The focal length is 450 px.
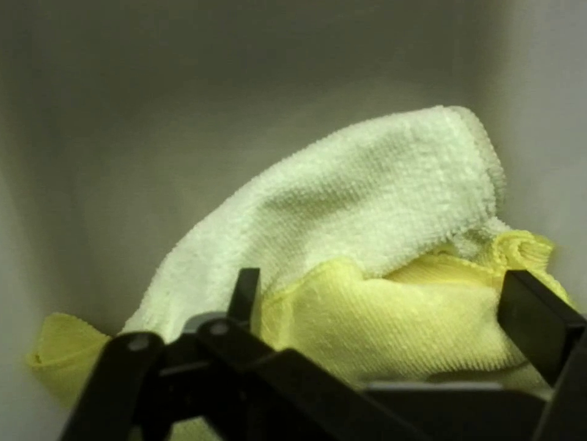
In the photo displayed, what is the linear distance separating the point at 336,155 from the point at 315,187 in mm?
14

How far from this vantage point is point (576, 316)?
125 mm

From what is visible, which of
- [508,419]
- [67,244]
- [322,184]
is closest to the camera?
[508,419]

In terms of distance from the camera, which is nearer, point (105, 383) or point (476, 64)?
point (105, 383)

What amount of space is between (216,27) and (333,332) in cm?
12.7

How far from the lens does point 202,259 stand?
0.173 metres

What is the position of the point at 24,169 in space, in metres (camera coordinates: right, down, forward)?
(-0.121, -0.023, 0.203)

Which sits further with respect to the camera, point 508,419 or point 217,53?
point 217,53

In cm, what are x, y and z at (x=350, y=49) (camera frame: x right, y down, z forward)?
(2.3, -6.9, 18.1)

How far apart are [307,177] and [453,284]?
2.66 inches

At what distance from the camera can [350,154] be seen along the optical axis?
162 millimetres

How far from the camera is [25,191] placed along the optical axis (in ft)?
0.677

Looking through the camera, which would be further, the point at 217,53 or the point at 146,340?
the point at 217,53

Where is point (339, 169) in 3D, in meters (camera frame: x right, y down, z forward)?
(0.017, -0.019, 0.163)

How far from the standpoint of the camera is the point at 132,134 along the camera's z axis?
197 millimetres

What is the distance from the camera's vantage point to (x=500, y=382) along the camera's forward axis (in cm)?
16.1

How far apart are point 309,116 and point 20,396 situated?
0.191 m

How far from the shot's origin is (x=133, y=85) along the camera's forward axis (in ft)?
0.621

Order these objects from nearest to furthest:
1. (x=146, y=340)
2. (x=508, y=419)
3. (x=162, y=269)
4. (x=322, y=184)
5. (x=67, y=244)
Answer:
(x=508, y=419) < (x=146, y=340) < (x=322, y=184) < (x=162, y=269) < (x=67, y=244)

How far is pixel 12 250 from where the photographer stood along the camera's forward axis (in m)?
0.210

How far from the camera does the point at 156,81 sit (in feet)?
0.618

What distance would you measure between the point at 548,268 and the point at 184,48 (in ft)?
0.547

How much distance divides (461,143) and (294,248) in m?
0.071
